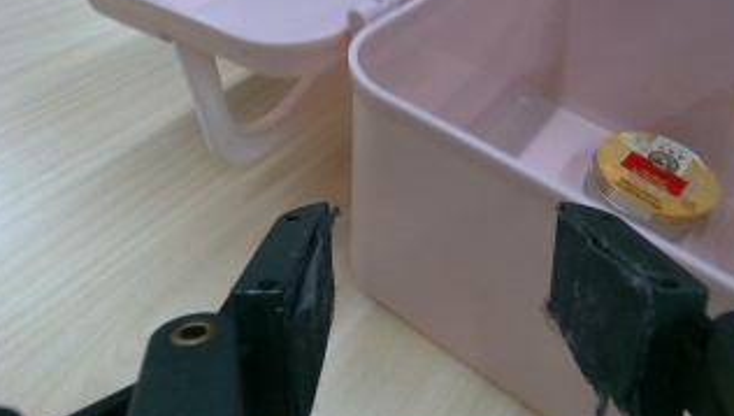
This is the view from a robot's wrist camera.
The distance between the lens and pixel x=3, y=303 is 24 centimeters.
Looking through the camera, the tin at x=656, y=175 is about 28 centimeters away.
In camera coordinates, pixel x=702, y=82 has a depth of 28 centimeters.
